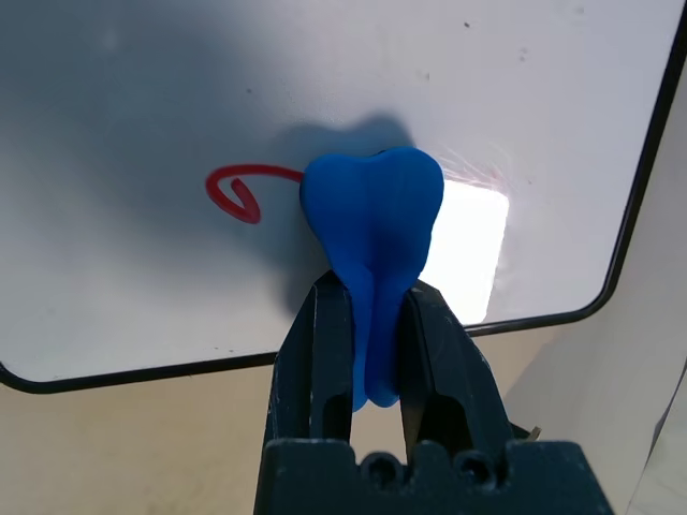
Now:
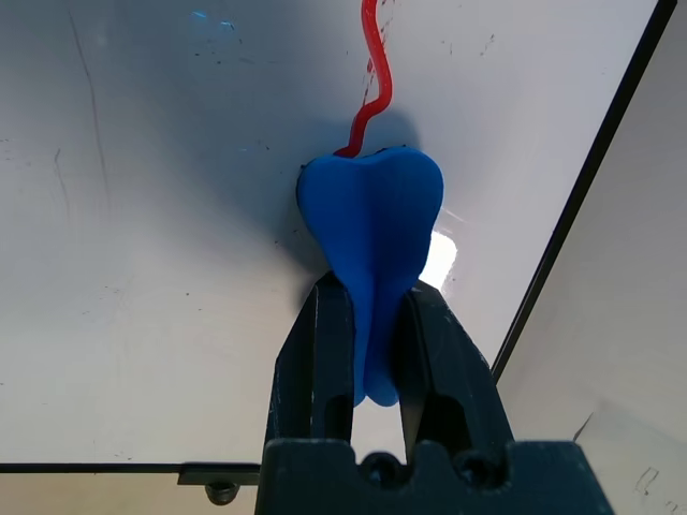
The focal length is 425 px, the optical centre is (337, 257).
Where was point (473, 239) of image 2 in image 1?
[540, 52]
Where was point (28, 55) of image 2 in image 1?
out of view
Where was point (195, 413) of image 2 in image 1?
[266, 331]
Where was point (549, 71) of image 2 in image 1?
out of view
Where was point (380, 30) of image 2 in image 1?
out of view
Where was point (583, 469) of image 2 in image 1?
on the gripper
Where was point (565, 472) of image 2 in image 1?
on the gripper
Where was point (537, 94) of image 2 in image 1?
out of view
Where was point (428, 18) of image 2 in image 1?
out of view
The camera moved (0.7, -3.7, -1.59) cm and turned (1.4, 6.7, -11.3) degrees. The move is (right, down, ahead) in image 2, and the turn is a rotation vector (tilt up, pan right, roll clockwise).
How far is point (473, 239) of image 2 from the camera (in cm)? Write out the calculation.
Same point in image 1: (540, 52)
Lens distortion: small
Without the rotation = (540, 52) rotated by (-1.4, -6.7, 11.3) degrees = (513, 111)
Shift in y = 111 - 239 = -128 px
Pixels from centre = 111 - 257 = -146 px
Depth = (focal length * move down - pixels from centre * move ahead) / shift = (425 * (-3.7) - (-146) * (-1.59)) / (-128) = (-1572.5 - 232.14) / (-128) = -1804.64 / (-128) = 14.1 cm
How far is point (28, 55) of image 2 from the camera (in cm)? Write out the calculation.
Same point in image 1: out of view, so can't triangulate
Depth by eye ~ 9.7 cm
